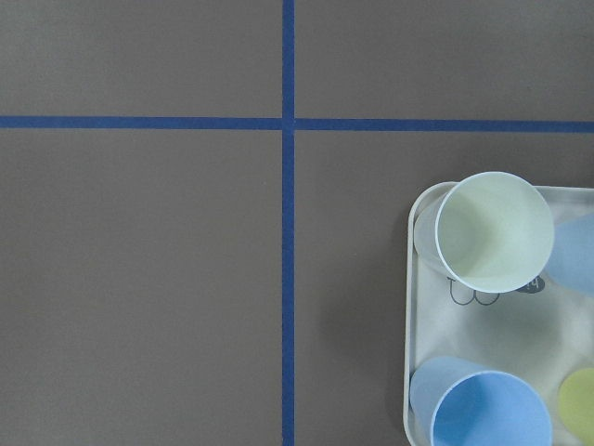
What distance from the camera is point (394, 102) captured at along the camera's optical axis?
0.361 meters

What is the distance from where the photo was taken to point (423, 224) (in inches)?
12.33

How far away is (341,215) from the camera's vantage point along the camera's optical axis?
13.90 inches

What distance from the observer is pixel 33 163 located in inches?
13.65

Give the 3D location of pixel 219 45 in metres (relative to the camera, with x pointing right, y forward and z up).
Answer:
(-0.065, 0.358, 0.149)

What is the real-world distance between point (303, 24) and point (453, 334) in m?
0.283

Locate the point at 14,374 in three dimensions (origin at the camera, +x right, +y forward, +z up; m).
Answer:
(-0.222, 0.336, -0.117)

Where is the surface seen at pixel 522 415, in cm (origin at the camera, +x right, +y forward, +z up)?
(14.8, 28.2, -12.5)

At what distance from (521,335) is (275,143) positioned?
25.4 centimetres

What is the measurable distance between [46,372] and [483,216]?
14.49 inches

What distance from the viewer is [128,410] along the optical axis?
13.30 inches

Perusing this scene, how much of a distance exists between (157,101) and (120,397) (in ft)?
0.780

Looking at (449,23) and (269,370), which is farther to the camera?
(449,23)

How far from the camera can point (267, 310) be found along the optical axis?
1.137ft

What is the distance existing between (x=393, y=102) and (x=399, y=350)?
8.02 inches

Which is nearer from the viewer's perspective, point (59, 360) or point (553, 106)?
point (59, 360)

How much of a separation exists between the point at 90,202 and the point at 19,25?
0.522 ft

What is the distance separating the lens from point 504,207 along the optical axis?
312mm

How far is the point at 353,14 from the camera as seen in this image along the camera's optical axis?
36.4 centimetres

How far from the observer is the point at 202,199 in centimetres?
35.0
